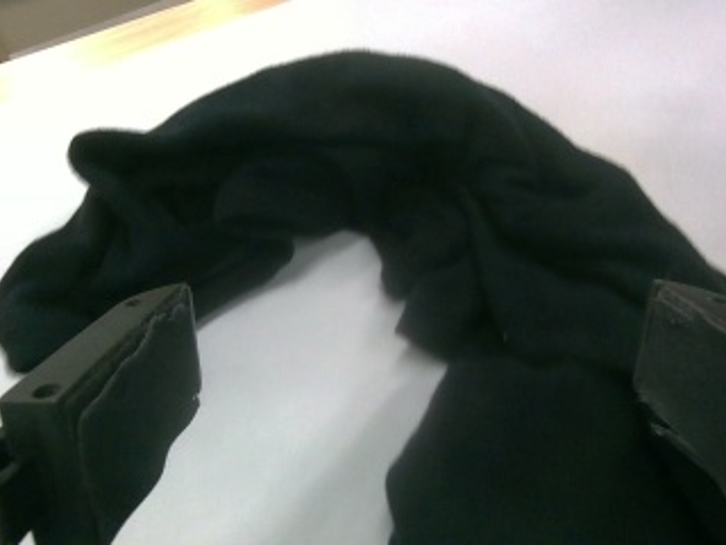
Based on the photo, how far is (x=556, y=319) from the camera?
0.508 feet

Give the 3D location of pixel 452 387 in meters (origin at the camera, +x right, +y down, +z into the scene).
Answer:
(0.028, 0.035, 0.151)

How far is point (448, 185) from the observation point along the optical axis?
191 mm

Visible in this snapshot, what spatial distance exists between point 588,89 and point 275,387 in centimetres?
25.8

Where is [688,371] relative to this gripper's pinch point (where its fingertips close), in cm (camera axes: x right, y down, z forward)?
(3.9, 0.8, -3.9)

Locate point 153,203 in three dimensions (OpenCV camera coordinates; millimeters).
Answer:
(-78, -26, 184)

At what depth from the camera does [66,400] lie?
0.199 ft

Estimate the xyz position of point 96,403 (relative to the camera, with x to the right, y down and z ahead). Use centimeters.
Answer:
(-3.5, 1.7, 6.5)

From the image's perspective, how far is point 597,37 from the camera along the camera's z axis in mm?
340

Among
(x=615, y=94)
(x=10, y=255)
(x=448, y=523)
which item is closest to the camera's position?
(x=448, y=523)

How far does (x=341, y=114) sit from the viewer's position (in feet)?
0.597

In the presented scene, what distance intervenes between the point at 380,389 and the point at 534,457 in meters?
0.058

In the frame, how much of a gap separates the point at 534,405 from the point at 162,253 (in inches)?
5.48

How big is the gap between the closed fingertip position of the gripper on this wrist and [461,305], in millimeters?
60

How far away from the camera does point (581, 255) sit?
16.2 cm

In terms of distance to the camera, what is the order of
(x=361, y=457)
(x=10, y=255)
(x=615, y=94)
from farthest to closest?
(x=615, y=94) → (x=10, y=255) → (x=361, y=457)

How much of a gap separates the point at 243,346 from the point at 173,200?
0.061 meters

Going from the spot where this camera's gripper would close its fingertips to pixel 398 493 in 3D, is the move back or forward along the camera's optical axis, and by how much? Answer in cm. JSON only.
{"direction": "forward", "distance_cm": 2.4}

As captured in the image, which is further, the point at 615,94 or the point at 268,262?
the point at 615,94

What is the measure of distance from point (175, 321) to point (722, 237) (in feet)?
0.779

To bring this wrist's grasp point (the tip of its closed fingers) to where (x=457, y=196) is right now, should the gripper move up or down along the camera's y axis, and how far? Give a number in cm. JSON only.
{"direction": "up", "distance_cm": 3.7}

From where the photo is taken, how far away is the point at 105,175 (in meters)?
0.180

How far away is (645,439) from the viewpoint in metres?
0.126

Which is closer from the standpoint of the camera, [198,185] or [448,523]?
[448,523]

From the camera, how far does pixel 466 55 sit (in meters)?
0.326

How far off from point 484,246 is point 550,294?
0.093 ft

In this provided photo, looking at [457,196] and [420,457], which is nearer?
[420,457]
